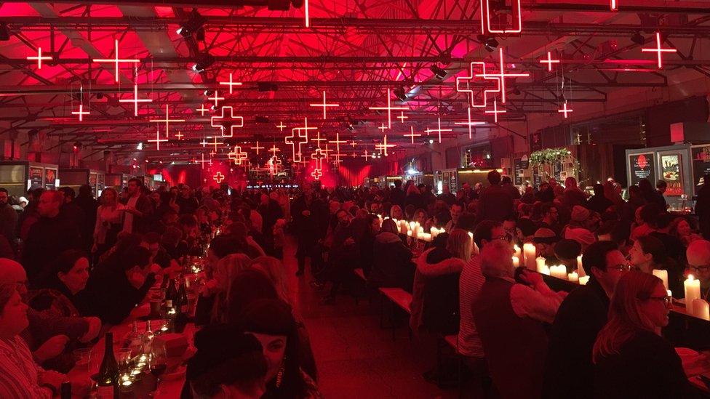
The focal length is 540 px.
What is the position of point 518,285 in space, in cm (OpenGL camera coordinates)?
(95, -50, -313)

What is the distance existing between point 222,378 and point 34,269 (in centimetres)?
474

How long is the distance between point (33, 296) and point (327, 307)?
4698 mm

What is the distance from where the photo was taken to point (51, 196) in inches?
204

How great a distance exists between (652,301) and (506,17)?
140 inches

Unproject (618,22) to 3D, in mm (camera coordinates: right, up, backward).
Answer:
(5731, 3842, -11672)

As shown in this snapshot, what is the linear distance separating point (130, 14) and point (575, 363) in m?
8.14

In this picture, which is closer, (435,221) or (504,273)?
(504,273)

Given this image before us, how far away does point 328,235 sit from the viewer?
9.80 metres

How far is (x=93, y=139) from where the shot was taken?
27344 millimetres

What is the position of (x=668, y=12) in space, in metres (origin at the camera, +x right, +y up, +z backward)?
(4.13, 2.46, -7.07)

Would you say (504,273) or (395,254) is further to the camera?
(395,254)

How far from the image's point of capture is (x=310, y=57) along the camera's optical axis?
1062 centimetres

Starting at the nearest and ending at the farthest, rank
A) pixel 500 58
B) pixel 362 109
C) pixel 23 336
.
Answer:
pixel 23 336 → pixel 500 58 → pixel 362 109

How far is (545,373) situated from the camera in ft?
8.43

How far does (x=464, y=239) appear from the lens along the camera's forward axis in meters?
4.36

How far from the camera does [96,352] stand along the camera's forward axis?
126 inches

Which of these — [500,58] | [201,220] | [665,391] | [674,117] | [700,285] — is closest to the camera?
[665,391]

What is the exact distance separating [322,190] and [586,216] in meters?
15.9

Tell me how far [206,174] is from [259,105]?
17.9 m

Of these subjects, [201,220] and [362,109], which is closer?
[201,220]

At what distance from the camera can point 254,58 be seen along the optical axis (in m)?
10.8

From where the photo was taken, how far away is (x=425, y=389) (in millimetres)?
4492
